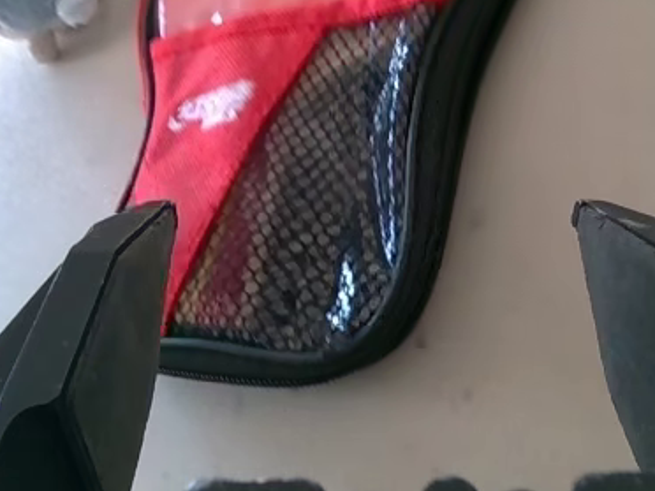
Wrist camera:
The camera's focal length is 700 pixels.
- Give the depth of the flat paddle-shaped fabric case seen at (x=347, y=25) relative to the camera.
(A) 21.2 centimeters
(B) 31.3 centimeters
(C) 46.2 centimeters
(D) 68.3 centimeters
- A
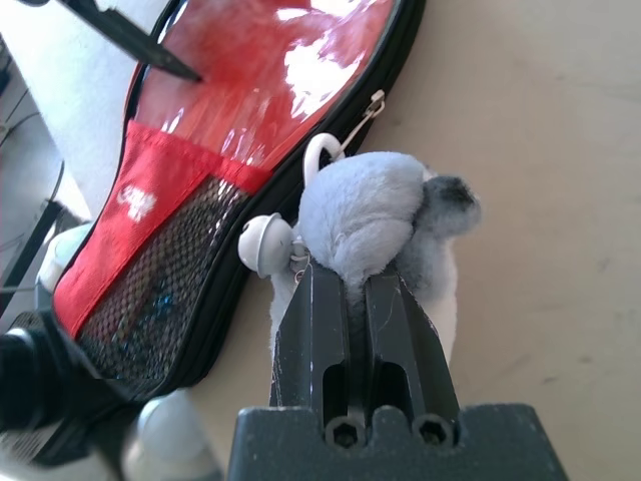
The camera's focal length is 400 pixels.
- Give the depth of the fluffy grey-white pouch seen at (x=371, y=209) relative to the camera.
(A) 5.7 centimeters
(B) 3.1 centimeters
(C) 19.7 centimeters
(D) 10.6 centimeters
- D
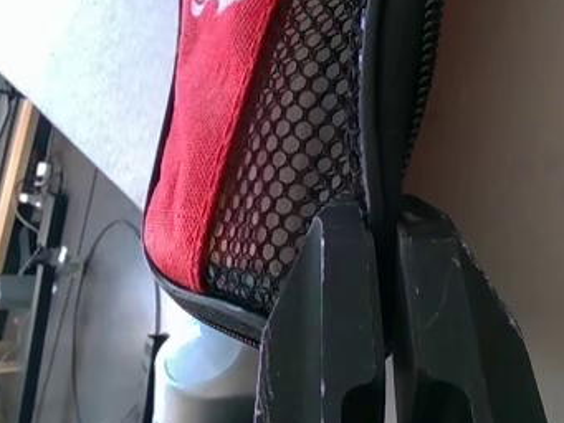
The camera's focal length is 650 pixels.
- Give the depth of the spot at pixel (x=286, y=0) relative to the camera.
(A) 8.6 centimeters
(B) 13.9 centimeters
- B
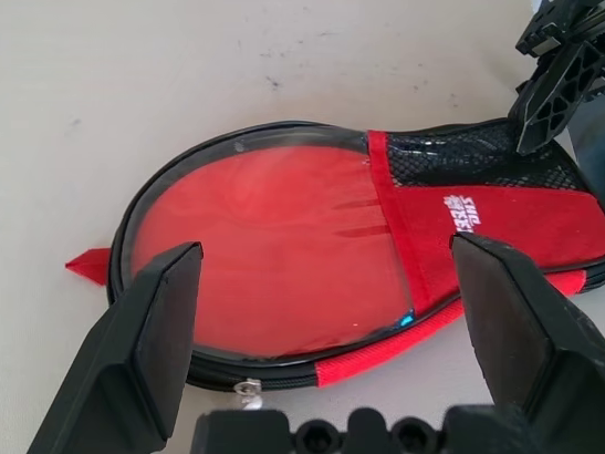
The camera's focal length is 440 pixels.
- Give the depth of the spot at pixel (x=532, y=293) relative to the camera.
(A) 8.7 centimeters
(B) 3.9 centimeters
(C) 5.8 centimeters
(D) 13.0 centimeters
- A
